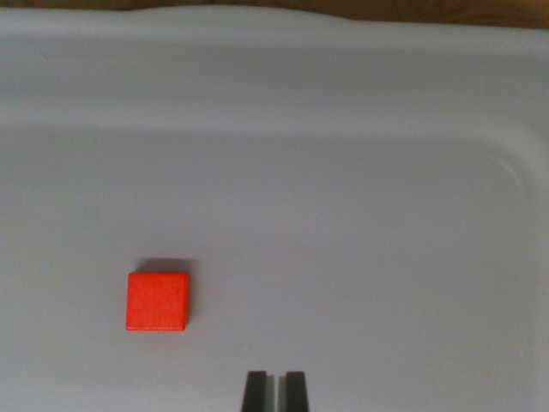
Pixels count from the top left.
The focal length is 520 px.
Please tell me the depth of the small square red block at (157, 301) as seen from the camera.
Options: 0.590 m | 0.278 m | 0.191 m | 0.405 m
0.405 m
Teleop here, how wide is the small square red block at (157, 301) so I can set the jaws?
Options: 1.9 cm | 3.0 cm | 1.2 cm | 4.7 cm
4.7 cm
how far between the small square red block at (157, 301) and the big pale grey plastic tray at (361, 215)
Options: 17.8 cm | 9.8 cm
17.8 cm
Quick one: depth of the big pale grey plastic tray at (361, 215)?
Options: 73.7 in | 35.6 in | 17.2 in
17.2 in
